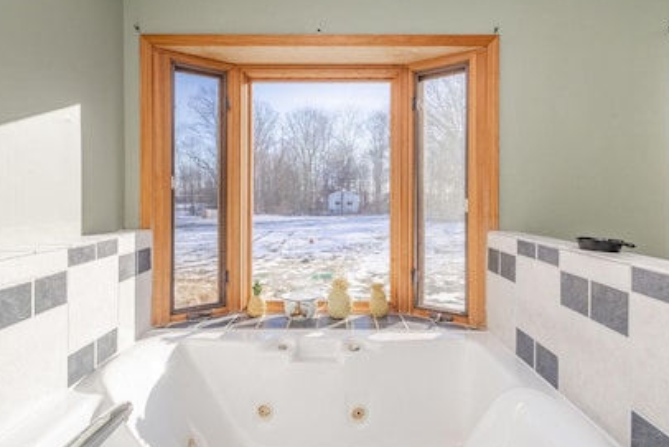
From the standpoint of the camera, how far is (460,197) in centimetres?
172

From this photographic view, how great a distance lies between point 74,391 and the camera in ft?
3.75

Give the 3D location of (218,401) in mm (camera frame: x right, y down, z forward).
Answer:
(-440, 663, 1497)

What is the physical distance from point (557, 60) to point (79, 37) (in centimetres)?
186

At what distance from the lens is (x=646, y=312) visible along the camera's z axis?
0.90 metres

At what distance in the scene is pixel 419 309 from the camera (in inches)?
72.2

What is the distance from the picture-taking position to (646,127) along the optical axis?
1609 mm

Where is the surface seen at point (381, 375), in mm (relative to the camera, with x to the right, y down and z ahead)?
(177, 570, 1512)

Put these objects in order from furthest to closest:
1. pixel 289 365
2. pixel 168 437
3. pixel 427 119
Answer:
pixel 427 119 > pixel 289 365 > pixel 168 437

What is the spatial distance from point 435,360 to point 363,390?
0.98ft

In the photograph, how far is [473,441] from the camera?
4.17ft

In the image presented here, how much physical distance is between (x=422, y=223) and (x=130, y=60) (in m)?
1.47

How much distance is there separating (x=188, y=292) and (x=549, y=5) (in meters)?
2.01

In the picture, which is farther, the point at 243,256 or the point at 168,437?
the point at 243,256

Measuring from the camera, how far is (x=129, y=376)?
127 centimetres

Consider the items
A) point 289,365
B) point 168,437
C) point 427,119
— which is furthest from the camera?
point 427,119

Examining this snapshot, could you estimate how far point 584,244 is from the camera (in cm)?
117

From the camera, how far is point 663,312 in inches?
33.8

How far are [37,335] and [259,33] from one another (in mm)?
1312

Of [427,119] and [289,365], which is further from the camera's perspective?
[427,119]

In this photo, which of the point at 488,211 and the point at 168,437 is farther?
the point at 488,211

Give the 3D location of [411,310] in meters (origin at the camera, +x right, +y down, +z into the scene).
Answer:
(0.36, 0.40, 1.86)

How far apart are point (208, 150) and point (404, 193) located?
95 cm
